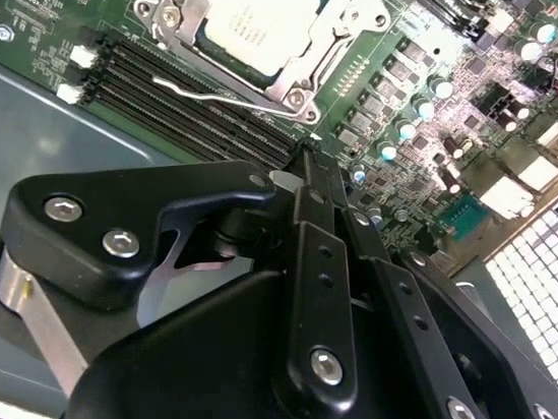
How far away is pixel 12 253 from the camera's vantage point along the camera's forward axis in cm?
7.3

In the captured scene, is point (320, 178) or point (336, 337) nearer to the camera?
point (336, 337)

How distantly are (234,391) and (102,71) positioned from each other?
178 mm

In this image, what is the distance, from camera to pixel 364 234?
12.0 cm

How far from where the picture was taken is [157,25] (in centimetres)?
18.3

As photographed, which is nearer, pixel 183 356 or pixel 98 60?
pixel 183 356

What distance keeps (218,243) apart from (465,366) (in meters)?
0.070

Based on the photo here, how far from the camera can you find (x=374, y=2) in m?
0.178

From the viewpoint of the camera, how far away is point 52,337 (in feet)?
0.232

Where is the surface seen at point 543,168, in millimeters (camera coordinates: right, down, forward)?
(130, -20, 194)

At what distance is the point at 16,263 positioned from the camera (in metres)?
0.074

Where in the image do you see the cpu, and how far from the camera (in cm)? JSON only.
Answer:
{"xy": [260, 15], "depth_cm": 17.7}

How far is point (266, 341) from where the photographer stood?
7.4 centimetres

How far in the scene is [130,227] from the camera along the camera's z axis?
79 mm

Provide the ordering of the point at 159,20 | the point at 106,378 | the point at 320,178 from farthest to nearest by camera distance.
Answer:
the point at 159,20, the point at 320,178, the point at 106,378

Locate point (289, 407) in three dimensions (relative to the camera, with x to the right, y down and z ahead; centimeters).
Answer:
(0.2, 3.0, 6.3)

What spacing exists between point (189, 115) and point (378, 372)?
169 millimetres

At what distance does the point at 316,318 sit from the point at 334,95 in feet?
0.504
